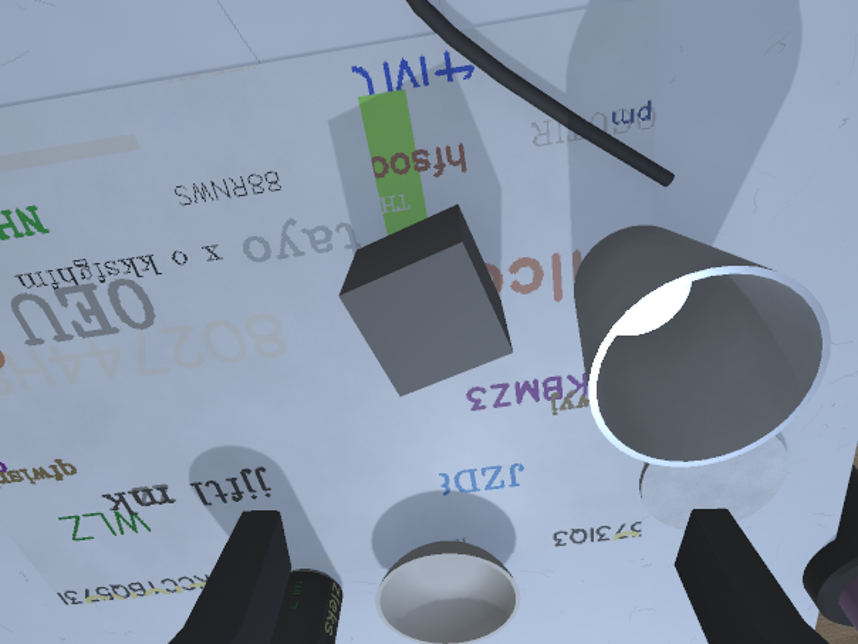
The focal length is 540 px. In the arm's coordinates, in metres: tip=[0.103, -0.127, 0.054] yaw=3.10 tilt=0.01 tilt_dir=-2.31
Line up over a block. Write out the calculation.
Block: at (426, 302)
Going straight down, the gripper lands at: (464, 311)
Error right in the image: about -0.015 m
Error up in the image: about 0.004 m
Image right, in the arm's axes = (cos(yaw), sin(yaw)) = (cos(3.10), sin(3.10)) = (-0.999, 0.042)
Image up, in the arm's axes = (-sin(yaw), cos(yaw)) = (-0.042, -0.999)
Move = error right * image right + error up * image up = -0.015 * (-0.999, 0.042) + 0.004 * (-0.042, -0.999) = (0.015, -0.005) m
Goal = tip + move = (0.103, -0.127) + (0.015, -0.005) = (0.118, -0.132) m
Distance to move = sqrt(0.015^2 + (-0.005)^2) = 0.016 m
Lined up to begin with (within 0.02 m)? 0.016 < 0.02, so yes
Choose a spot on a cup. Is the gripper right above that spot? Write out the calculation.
Cup: at (693, 347)
Going straight down, the gripper lands at: (464, 311)
Error right in the image: about 0.118 m
Error up in the image: about -0.033 m
Image right, in the arm's axes = (cos(yaw), sin(yaw)) = (cos(3.10), sin(3.10)) = (-0.999, 0.042)
Image up, in the arm's axes = (-sin(yaw), cos(yaw)) = (-0.042, -0.999)
Move = error right * image right + error up * image up = 0.118 * (-0.999, 0.042) + (-0.033) * (-0.042, -0.999) = (-0.116, 0.038) m
Goal = tip + move = (0.103, -0.127) + (-0.116, 0.038) = (-0.013, -0.089) m
Distance to move = sqrt((-0.116)^2 + 0.038^2) = 0.122 m
Lined up (within 0.02 m)? 0.122 >= 0.02, so no
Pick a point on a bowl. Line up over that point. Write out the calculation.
Bowl: at (448, 594)
Going straight down, the gripper lands at: (464, 311)
Error right in the image: about -0.003 m
Error up in the image: about -0.260 m
Image right, in the arm's axes = (cos(yaw), sin(yaw)) = (cos(3.10), sin(3.10)) = (-0.999, 0.042)
Image up, in the arm's axes = (-sin(yaw), cos(yaw)) = (-0.042, -0.999)
Move = error right * image right + error up * image up = -0.003 * (-0.999, 0.042) + (-0.260) * (-0.042, -0.999) = (0.014, 0.260) m
Goal = tip + move = (0.103, -0.127) + (0.014, 0.260) = (0.117, 0.133) m
Distance to move = sqrt(0.014^2 + 0.260^2) = 0.260 m
Lined up to begin with (within 0.02 m)? 0.260 >= 0.02, so no
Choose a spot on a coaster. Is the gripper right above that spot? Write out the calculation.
Coaster: at (715, 485)
Going straight down, the gripper lands at: (464, 311)
Error right in the image: about 0.172 m
Error up in the image: about -0.153 m
Image right, in the arm's axes = (cos(yaw), sin(yaw)) = (cos(3.10), sin(3.10)) = (-0.999, 0.042)
Image up, in the arm's axes = (-sin(yaw), cos(yaw)) = (-0.042, -0.999)
Move = error right * image right + error up * image up = 0.172 * (-0.999, 0.042) + (-0.153) * (-0.042, -0.999) = (-0.165, 0.160) m
Goal = tip + move = (0.103, -0.127) + (-0.165, 0.160) = (-0.062, 0.033) m
Distance to move = sqrt((-0.165)^2 + 0.160^2) = 0.230 m
Lined up (within 0.02 m)? 0.230 >= 0.02, so no
